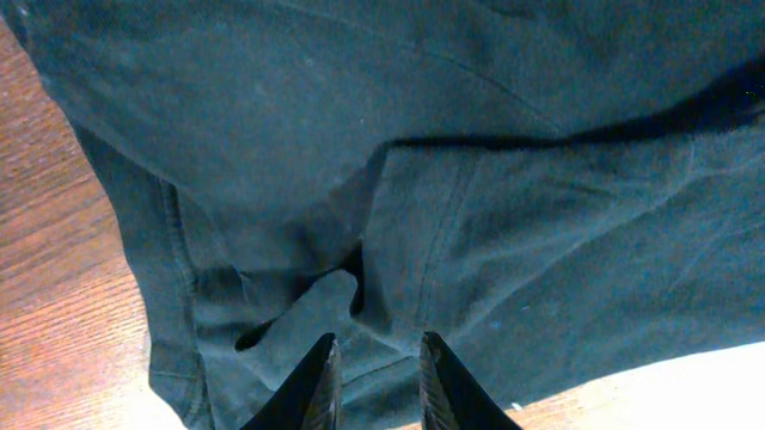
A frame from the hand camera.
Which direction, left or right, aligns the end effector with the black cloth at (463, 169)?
Right
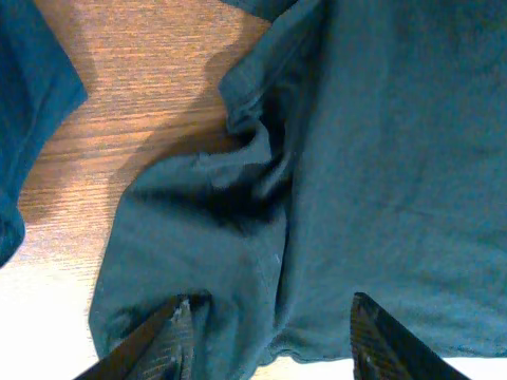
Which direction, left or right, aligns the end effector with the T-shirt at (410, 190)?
Right
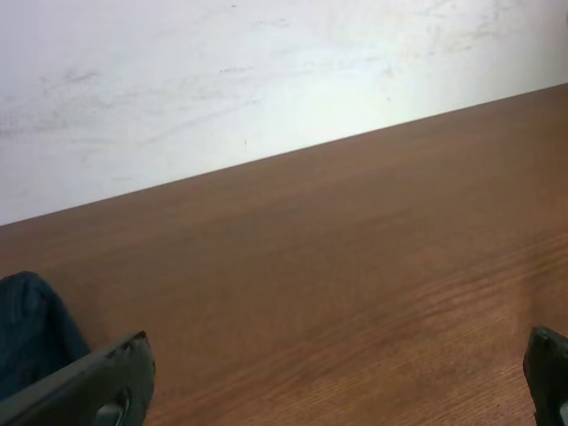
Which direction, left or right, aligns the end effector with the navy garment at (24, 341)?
Left
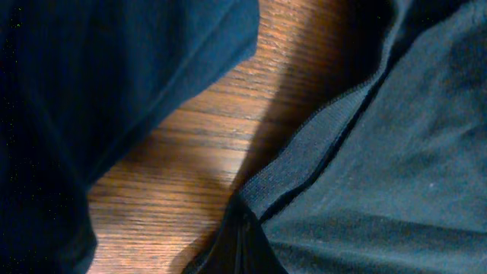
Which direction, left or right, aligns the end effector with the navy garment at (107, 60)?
Left
